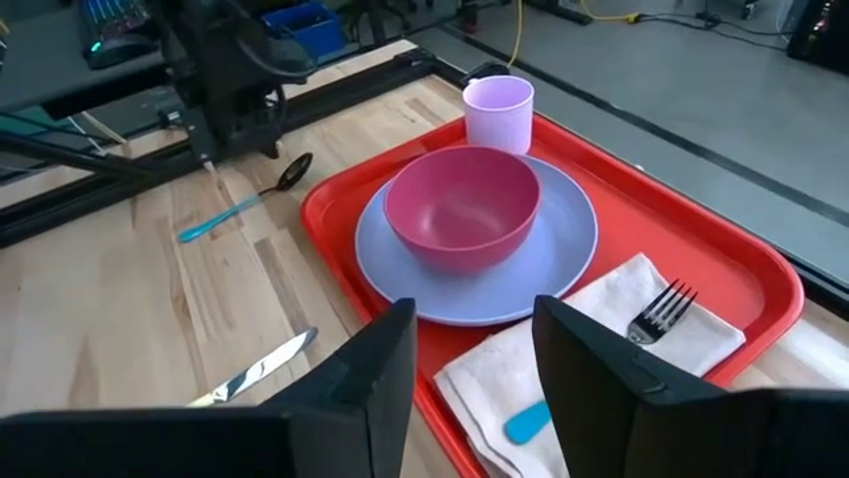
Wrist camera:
Query: How far should the end effector advance along its axis to be level with the white napkin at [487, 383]?
a) 11.8 cm
b) 31.9 cm
c) 19.4 cm
Result: c
Query: to get to the fork at [661, 314], which way does the gripper go and how far on each axis
a) 19.5 cm right; 14.1 cm down; 23.9 cm forward
b) 19.5 cm right; 14.1 cm up; 23.9 cm forward
c) 19.5 cm left; 14.1 cm down; 23.9 cm forward
d) 19.5 cm left; 14.1 cm up; 23.9 cm forward
Result: a
Query: how much to nudge the hand left or right for the white napkin
a) 3.6 cm right
b) 3.6 cm left
Result: a
Query: how far ahead along the gripper direction is the tray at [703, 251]
a) 64.4 cm
b) 30.4 cm
c) 288.1 cm
d) 136.2 cm
Result: b
Query: As viewed from the wrist camera, by how much is the white napkin above or below the gripper's line?
a) 18.0 cm up
b) 18.0 cm down
Result: b
